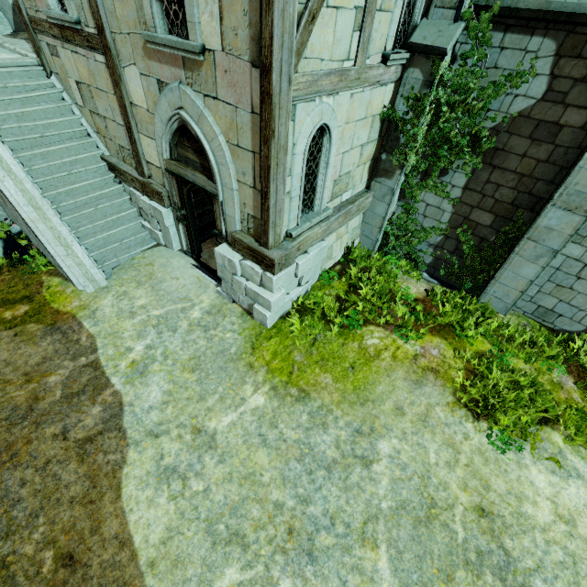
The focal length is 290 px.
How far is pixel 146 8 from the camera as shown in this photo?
4656 mm

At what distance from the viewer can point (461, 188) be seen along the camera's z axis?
7.07 m

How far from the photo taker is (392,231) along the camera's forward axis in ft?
27.7

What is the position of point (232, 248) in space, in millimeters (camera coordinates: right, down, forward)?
(-1314, -978, 6324)

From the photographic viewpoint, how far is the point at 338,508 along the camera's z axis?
450 centimetres

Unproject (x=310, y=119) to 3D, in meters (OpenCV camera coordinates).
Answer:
(0.28, -2.88, 4.87)

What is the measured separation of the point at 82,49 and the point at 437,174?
8.60 m

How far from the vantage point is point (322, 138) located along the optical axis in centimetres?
557

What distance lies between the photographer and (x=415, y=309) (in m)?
6.99

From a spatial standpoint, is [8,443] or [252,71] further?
[8,443]

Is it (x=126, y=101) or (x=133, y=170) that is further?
(x=133, y=170)

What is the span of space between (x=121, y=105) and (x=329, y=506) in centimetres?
880

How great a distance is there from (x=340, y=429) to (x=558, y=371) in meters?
4.75

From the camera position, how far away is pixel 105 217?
7.95 meters

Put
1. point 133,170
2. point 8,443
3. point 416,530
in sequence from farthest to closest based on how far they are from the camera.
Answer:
1. point 133,170
2. point 8,443
3. point 416,530

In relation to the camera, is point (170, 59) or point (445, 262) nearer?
point (170, 59)

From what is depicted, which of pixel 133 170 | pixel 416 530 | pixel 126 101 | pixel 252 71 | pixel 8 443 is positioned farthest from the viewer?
pixel 133 170

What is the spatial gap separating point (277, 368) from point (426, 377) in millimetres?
3048

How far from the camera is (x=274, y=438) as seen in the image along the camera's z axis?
203 inches

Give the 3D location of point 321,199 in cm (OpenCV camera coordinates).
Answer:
(62, -207, 646)

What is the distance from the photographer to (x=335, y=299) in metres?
6.75

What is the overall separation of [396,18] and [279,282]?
5.30 meters

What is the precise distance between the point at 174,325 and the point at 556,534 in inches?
298
